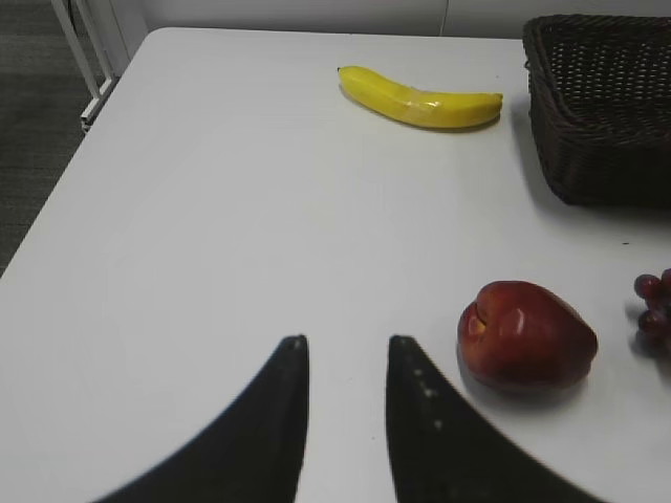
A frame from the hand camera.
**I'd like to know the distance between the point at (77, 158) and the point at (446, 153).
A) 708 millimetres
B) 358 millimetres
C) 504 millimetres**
B

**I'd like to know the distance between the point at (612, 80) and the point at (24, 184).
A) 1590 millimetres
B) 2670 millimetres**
A

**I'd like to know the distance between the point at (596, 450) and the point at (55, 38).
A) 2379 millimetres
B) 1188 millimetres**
A

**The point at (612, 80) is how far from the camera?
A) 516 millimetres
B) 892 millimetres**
A

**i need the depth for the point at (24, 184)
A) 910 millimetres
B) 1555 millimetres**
B

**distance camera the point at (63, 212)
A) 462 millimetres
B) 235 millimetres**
A

